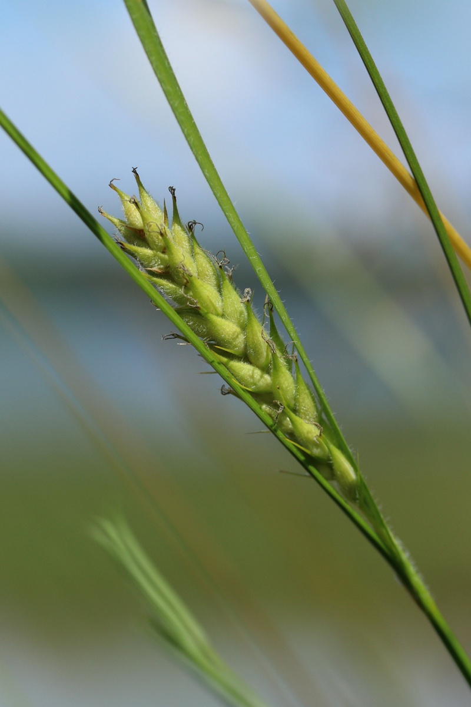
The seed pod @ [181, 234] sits 42 mm from the camera.
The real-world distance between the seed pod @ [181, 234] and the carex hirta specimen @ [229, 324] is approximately 7 mm.
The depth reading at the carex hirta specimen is 44 mm.
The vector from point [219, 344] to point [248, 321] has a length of 3 mm.
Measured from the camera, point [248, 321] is 44 mm away.
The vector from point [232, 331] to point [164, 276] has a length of 6 mm.
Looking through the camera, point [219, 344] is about 45 mm away.
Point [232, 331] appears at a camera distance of 45 mm.
